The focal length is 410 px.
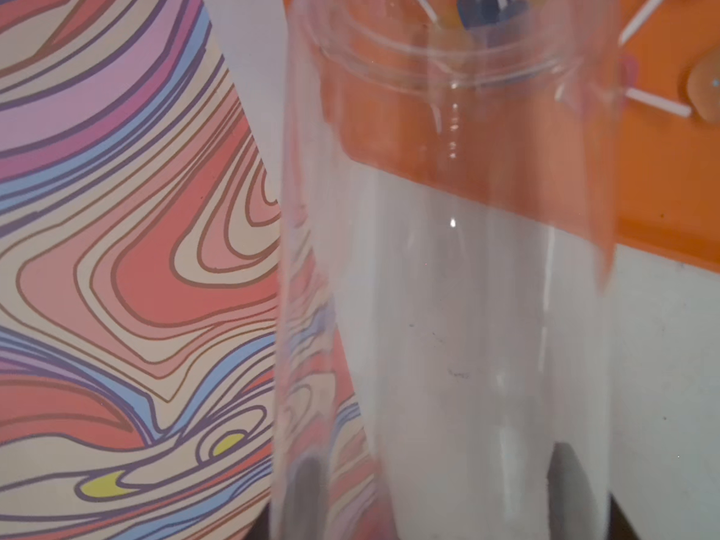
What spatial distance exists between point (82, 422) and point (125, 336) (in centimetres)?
7.5

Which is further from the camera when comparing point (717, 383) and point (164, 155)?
point (164, 155)

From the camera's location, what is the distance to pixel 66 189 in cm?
37.1

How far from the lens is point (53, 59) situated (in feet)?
1.158

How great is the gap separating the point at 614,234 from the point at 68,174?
16.09 inches

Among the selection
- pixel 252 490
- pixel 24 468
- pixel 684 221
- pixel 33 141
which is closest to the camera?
pixel 684 221

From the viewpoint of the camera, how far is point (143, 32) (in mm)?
379

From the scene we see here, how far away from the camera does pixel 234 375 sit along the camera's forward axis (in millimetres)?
466

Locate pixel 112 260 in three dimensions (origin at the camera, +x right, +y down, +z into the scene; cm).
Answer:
(-21.6, -0.9, 39.5)

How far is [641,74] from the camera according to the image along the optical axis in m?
0.122

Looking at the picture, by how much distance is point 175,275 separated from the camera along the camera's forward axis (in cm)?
42.2

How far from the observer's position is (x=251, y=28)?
1.038 ft

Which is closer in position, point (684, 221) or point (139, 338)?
point (684, 221)

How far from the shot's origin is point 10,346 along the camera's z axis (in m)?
0.370

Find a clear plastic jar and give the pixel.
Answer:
[454, 266]

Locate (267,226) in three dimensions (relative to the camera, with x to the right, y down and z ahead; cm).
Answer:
(-9.6, -4.6, 46.0)

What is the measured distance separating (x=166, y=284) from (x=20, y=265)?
0.104 meters

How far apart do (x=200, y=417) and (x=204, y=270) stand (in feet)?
0.468
